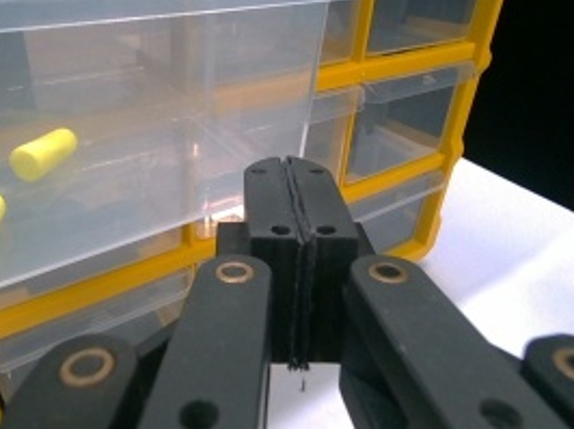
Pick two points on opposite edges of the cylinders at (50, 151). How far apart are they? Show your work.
Physical span ≈ 1.6 cm
Endpoints: (13, 170), (77, 138)
Span in pixels = √((77 - 13)² + (170 - 138)²) = 72 px
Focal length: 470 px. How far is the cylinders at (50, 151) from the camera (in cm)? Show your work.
Depth = focal length · physical span / span in pixels = 470 · 1.6 / 72 = 10.4 cm
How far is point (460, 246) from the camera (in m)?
0.481
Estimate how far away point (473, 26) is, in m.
0.346
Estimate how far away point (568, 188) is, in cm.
116.3
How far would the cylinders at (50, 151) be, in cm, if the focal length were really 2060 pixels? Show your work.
Depth = focal length · physical span / span in pixels = 2060 · 1.6 / 72 = 45.8 cm
